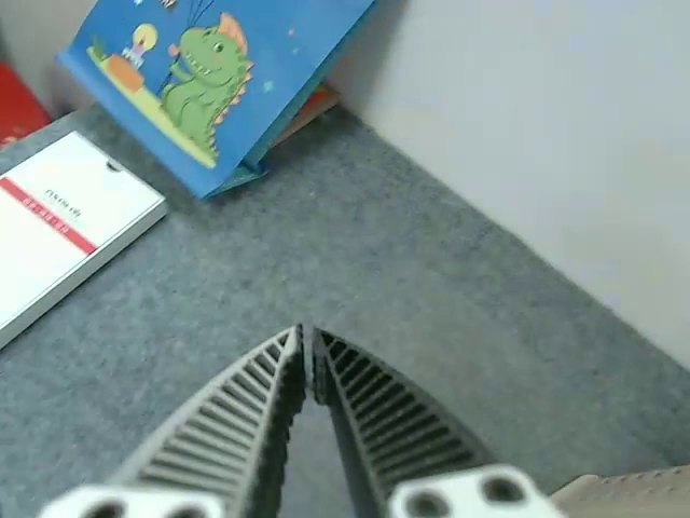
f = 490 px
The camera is 37.1 centimetres above the table.
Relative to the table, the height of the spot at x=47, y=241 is 2.2 centimetres.
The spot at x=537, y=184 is 6.2 centimetres above the table.
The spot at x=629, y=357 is 0.0 centimetres above the table.
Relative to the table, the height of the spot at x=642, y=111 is 17.0 centimetres.
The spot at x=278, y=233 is 0.0 centimetres above the table.
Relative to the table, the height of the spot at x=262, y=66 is 9.6 centimetres.
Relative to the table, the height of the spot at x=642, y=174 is 13.1 centimetres.
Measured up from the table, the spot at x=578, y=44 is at 18.4 centimetres.
